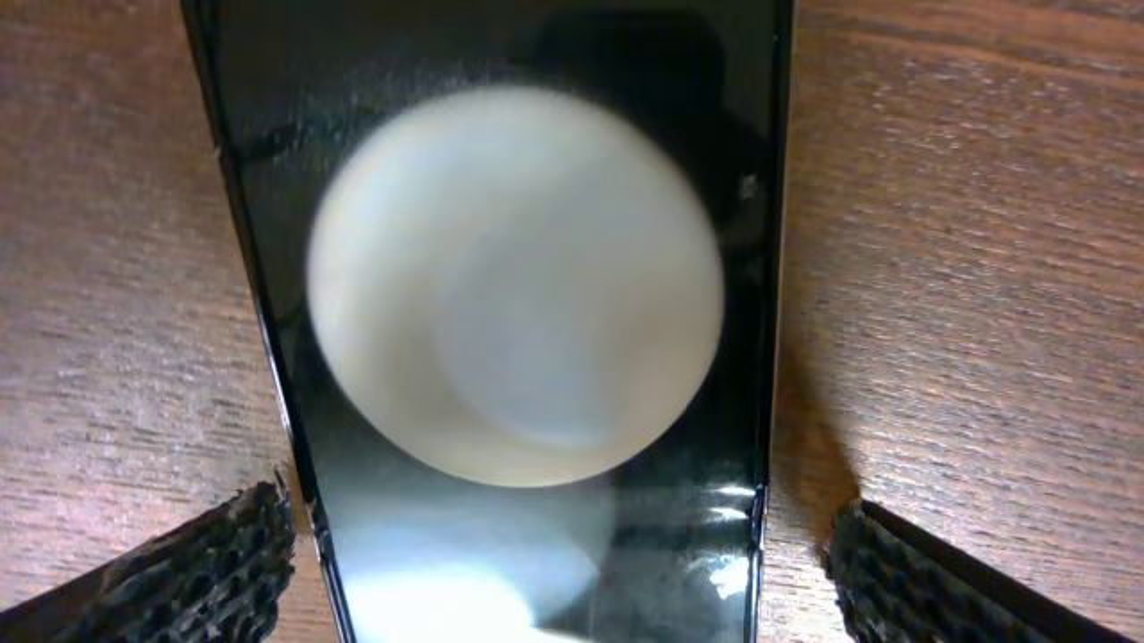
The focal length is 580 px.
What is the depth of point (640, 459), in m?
0.091
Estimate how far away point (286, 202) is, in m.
0.082
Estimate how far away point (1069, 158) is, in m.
0.080
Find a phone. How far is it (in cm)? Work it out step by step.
Location: (614, 556)
Edge pixels: (260, 321), (776, 321)
Size in pixels = 776 - 260 = 516 px
Physical size ≈ 7.9 cm
Distance = focal length · physical size / size in pixels = 580 · 7.9 / 516 = 8.9 cm
